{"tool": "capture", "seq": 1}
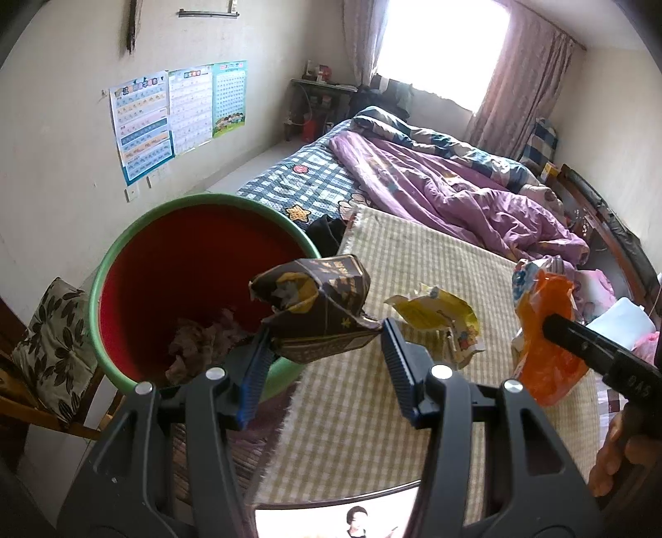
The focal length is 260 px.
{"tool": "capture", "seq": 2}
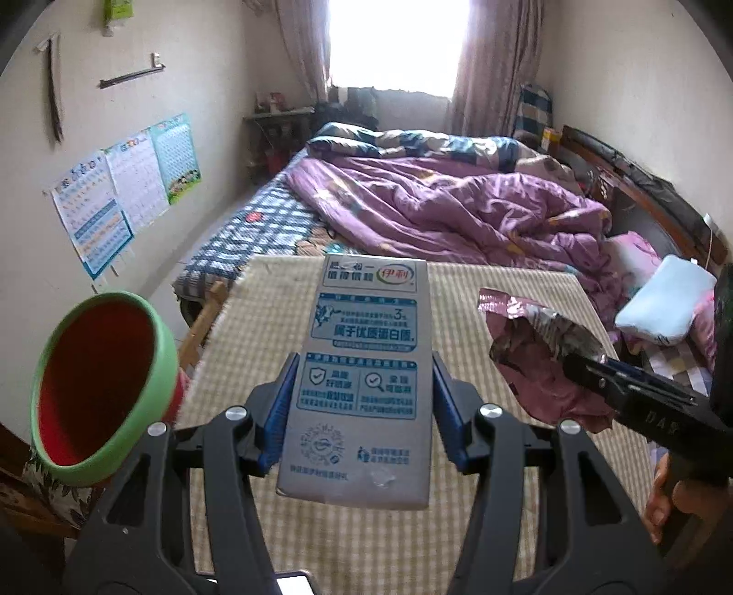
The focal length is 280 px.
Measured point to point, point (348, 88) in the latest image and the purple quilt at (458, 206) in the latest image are 209.8 cm apart.
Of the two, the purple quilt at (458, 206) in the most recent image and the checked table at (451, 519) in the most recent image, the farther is the purple quilt.
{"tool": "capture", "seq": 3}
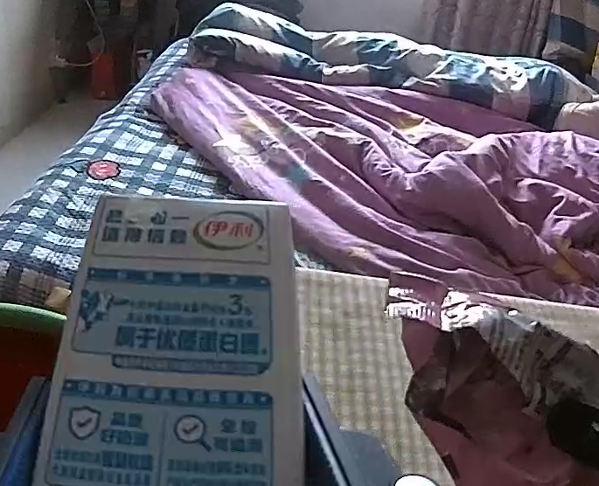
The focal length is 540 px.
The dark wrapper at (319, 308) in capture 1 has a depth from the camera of 9.2 cm.
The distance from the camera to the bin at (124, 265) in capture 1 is 21.4 cm.
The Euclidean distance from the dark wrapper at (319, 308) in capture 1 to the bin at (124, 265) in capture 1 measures 25.4 cm.
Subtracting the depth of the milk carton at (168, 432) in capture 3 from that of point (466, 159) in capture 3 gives 109.4 cm.
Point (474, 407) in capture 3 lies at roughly 17.7 cm from the camera.
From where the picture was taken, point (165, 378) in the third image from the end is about 27.2 cm away.
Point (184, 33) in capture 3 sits 253.9 cm from the camera.
